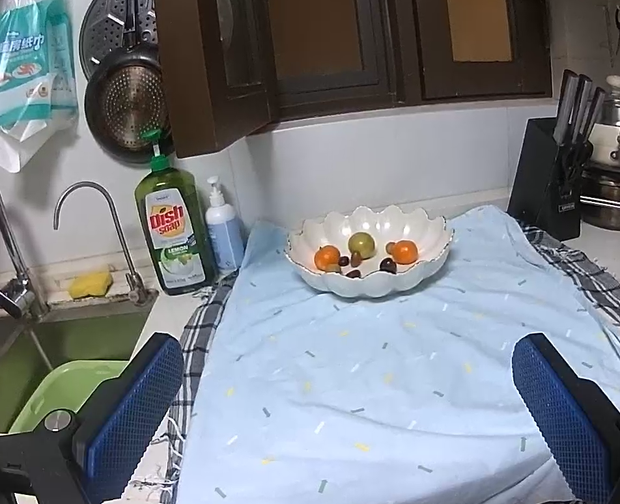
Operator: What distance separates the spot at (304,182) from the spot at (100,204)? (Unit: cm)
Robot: 43.6 cm or so.
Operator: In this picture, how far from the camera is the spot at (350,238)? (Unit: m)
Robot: I'd say 0.725 m.
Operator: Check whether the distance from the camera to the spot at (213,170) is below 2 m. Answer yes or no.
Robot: Yes.
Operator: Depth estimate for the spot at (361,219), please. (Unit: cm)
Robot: Close to 79.1 cm.
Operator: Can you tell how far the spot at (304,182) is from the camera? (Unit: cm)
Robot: The spot at (304,182) sits about 78.5 cm away.
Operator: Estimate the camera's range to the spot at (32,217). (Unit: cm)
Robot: The spot at (32,217) sits about 75.0 cm away.
